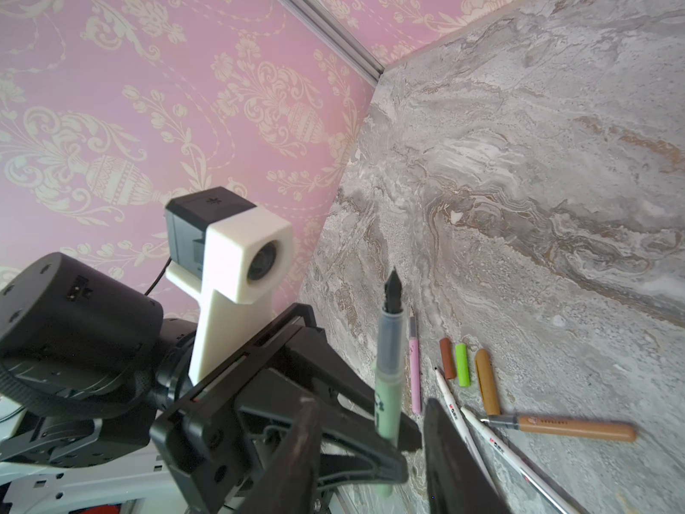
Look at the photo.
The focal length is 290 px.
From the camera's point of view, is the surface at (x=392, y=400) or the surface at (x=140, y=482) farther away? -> the surface at (x=140, y=482)
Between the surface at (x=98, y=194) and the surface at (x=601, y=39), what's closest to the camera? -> the surface at (x=601, y=39)
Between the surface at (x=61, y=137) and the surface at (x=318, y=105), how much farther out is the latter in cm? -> 18.8 cm
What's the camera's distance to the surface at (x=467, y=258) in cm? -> 35.3 cm
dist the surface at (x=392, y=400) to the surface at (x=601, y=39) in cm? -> 42.3 cm
